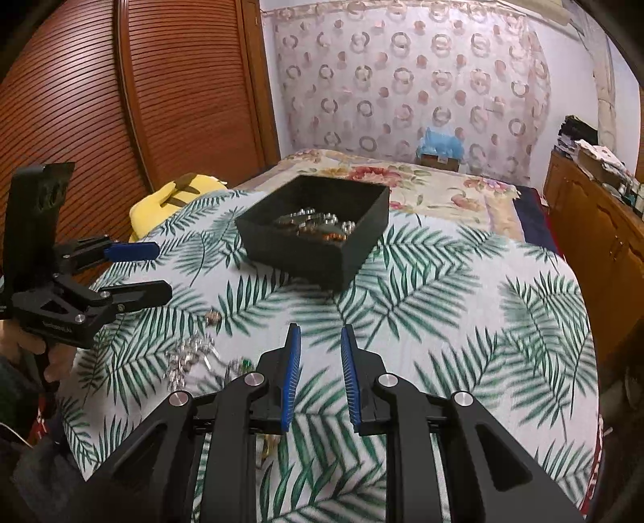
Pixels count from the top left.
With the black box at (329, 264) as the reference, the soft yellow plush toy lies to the left in the picture.
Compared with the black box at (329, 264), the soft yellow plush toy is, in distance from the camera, farther.
